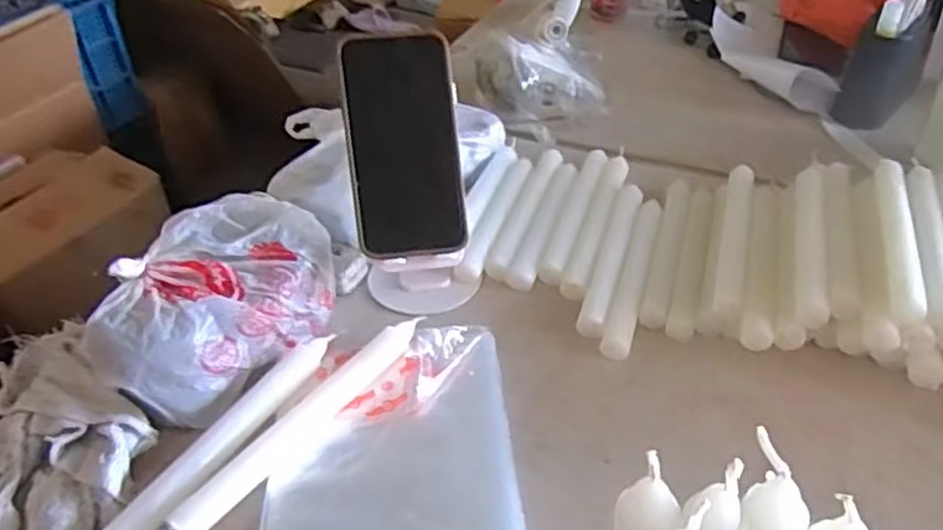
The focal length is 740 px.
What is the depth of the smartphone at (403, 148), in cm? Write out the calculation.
Edges: (391, 35), (415, 261)
Real span across the line of sight ≈ 16.6 cm
Span in pixels = √((415 - 391)² + (261 - 35)²) = 227 px
Distance = focal length × real span / span in pixels = 740 × 16.6 / 227 = 54.1 cm
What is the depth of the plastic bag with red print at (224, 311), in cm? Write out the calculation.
Edges: (110, 384), (316, 219)
Real span across the line of sight ≈ 18.9 cm
Span in pixels = √((316 - 110)² + (384 - 219)²) = 264 px
Distance = focal length × real span / span in pixels = 740 × 18.9 / 264 = 53.0 cm
